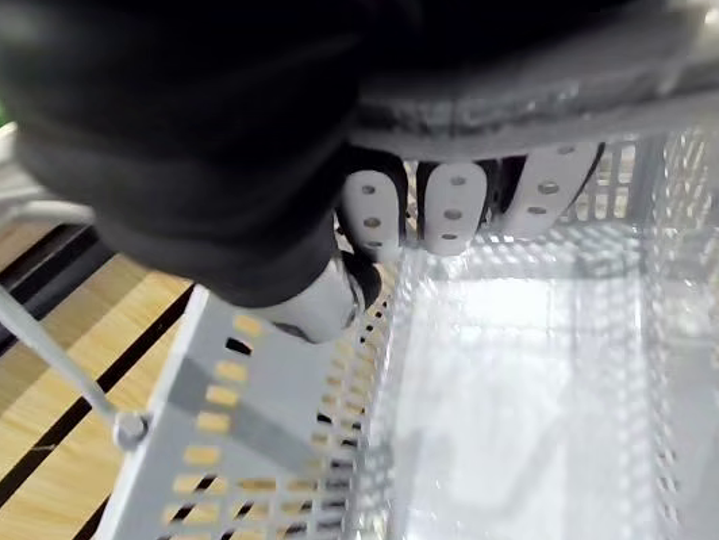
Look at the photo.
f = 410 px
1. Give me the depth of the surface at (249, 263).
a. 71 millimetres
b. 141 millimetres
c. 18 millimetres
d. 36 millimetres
a. 71 millimetres
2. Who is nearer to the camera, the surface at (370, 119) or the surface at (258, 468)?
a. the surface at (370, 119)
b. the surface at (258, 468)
a. the surface at (370, 119)
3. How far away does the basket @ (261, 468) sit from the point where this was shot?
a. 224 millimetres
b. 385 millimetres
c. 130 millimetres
a. 224 millimetres
